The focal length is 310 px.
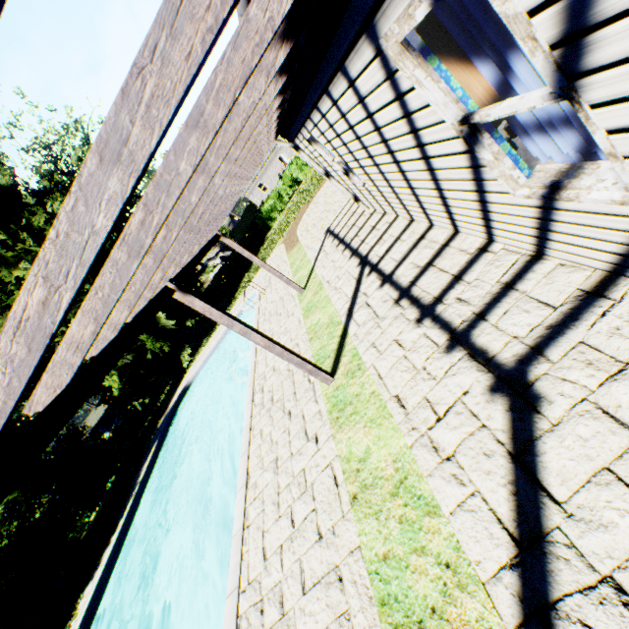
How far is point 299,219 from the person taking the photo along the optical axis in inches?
742

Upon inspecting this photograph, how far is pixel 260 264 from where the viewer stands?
927 centimetres

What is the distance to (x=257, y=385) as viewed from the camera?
28.0 ft

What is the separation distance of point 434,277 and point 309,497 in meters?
3.56

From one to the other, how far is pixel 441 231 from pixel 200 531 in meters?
14.2

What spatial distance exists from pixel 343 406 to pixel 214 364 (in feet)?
57.1

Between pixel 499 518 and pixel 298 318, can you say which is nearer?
pixel 499 518

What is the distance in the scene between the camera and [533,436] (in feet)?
8.05

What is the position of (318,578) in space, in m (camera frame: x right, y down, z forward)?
(0.05, 2.86, 3.41)

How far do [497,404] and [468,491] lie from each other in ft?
2.59

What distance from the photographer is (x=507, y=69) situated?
2.05 metres

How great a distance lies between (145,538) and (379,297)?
14981mm

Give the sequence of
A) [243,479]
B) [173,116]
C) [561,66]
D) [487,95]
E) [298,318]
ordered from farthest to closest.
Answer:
1. [298,318]
2. [243,479]
3. [487,95]
4. [561,66]
5. [173,116]

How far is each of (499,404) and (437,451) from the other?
2.43 feet

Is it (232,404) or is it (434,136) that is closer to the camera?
(434,136)

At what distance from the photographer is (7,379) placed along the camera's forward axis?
4.45ft

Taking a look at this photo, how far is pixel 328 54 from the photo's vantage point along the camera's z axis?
2.69 meters

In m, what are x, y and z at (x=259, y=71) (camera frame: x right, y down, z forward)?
(-0.41, -1.82, 2.35)

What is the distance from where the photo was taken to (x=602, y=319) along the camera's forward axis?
2.50 metres

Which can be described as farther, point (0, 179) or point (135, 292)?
point (0, 179)

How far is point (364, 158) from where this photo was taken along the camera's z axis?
15.7ft

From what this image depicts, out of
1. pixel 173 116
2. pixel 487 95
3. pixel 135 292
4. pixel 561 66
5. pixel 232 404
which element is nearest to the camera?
pixel 173 116

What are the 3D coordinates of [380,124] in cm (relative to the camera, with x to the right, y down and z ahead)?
(68, -195, 322)
